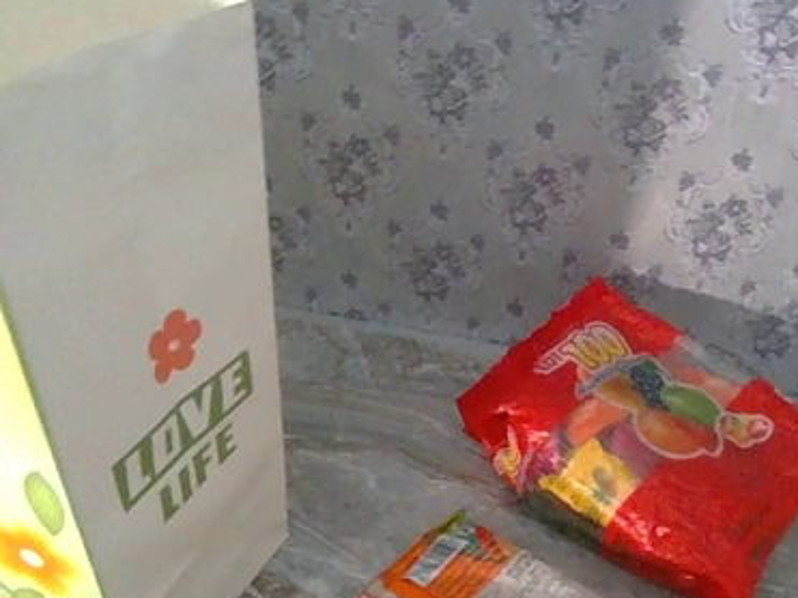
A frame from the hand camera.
Prompt: Point to any bag. Not visible? Then just say "None".
Response: (13, 244)

Prompt: Planning a pinch grasp on the red packet seen at (648, 437): how wide is it? Not visible? Then just say "None".
Response: 6.8 inches

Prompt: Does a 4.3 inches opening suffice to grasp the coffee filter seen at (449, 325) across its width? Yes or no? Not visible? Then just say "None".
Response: None

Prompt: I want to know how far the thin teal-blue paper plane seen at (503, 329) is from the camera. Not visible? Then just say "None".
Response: None

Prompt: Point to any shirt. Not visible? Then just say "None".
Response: None

